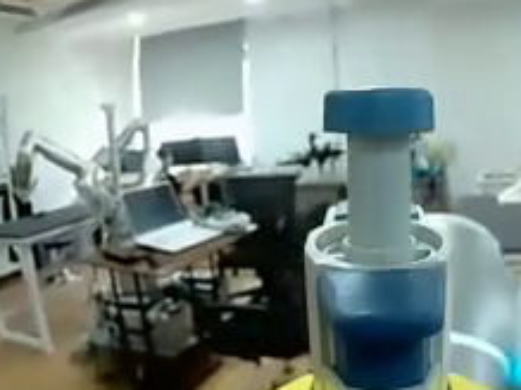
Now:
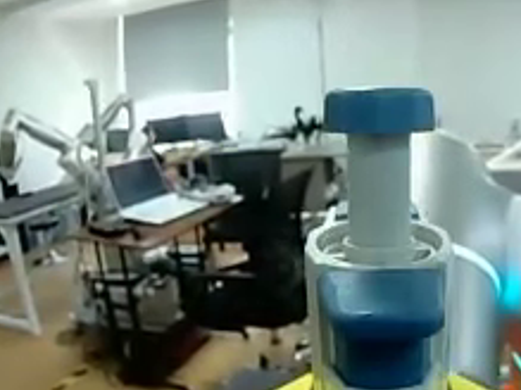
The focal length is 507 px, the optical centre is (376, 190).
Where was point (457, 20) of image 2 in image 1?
[472, 48]
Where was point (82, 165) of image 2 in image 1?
[97, 187]
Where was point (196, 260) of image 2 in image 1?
[210, 286]
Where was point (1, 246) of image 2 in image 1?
[14, 262]
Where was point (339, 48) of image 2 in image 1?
[353, 73]
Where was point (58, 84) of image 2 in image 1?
[74, 104]
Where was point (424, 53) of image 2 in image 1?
[438, 79]
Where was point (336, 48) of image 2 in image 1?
[351, 73]
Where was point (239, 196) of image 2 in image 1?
[253, 224]
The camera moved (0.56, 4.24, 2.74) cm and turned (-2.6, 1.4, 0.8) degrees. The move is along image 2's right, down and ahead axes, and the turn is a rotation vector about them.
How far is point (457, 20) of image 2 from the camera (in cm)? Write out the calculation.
Same point in image 1: (472, 48)
Lens distortion: too large to triangulate
Estimated depth ≈ 497.6 cm
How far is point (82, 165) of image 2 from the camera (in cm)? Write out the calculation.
Same point in image 1: (97, 187)
Lens distortion: too large to triangulate
Estimated depth ≈ 241.3 cm
